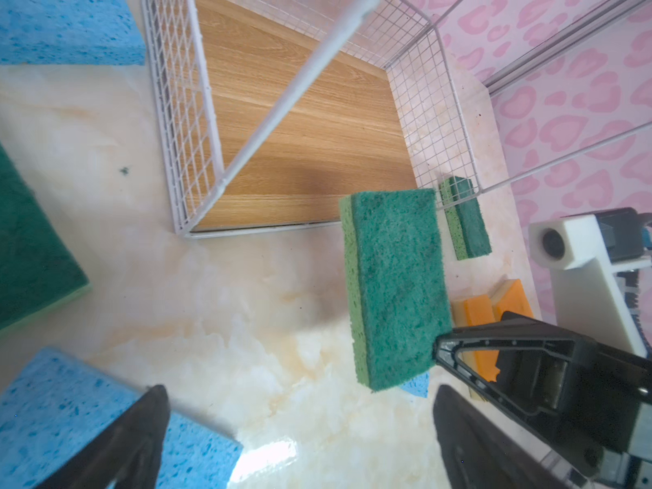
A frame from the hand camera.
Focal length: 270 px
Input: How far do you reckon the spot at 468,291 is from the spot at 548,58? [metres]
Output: The distance of the spot at 468,291 from the spot at 548,58 is about 0.59 metres.
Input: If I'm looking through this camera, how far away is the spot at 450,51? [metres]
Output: The spot at 450,51 lies at roughly 0.64 metres from the camera.
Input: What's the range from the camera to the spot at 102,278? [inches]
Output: Along the camera's viewing axis, the spot at 102,278 is 6 inches out.
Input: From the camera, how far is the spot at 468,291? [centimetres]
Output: The distance between the lens and the spot at 468,291 is 42 centimetres.
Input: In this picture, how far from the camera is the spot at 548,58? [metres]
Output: In camera coordinates, the spot at 548,58 has a depth of 0.67 metres.
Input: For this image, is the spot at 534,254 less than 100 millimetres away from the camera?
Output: Nope.
